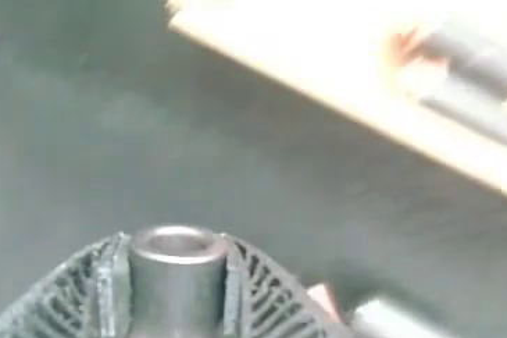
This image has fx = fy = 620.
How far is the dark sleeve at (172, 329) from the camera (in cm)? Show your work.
Actual size ≈ 1.7 cm
Endpoints: (129, 327), (218, 332)
Apparent size = sqrt((218 - 129)^2 + (332 - 327)^2) = 89 px
Distance = focal length * actual size / apparent size = 620 * 1.7 / 89 = 11.8 cm
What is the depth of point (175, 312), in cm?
11.8
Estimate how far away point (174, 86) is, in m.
0.233
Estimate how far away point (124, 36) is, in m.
0.235
